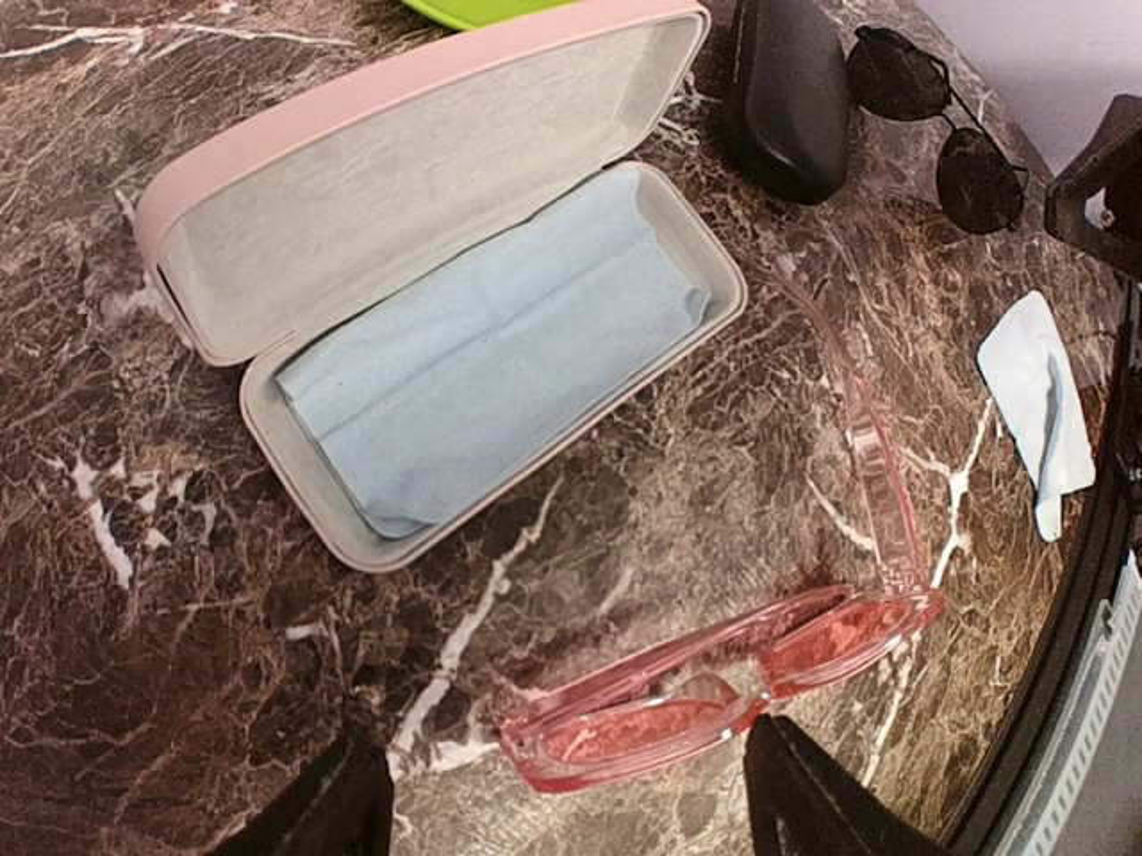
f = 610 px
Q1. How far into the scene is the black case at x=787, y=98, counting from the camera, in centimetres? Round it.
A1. About 22 centimetres

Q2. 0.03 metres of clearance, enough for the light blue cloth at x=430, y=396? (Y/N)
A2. N

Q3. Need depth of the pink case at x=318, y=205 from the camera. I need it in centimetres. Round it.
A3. About 13 centimetres

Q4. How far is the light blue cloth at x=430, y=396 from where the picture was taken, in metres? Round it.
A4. About 0.17 metres

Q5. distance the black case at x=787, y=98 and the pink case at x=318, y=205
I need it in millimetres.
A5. About 199 millimetres

